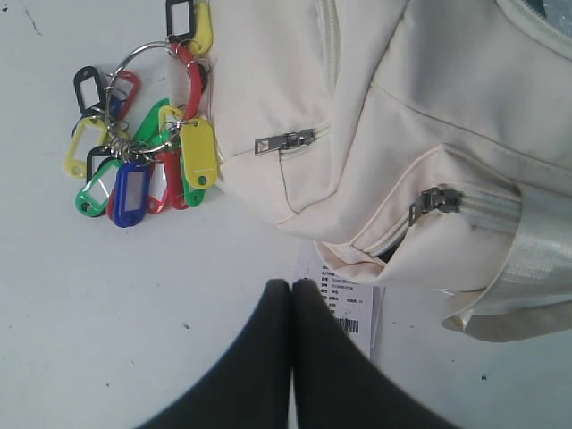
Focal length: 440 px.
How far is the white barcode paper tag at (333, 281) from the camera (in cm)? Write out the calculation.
True size ≈ 7.9 cm
Endpoints: (302, 246), (376, 329)
Apparent size = sqrt((376 - 302)^2 + (329 - 246)^2) = 111 px
Distance = focal length * true size / apparent size = 440 * 7.9 / 111 = 31.3 cm
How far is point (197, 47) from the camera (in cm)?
32.1
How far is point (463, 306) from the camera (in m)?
0.215
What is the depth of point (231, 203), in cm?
33.9
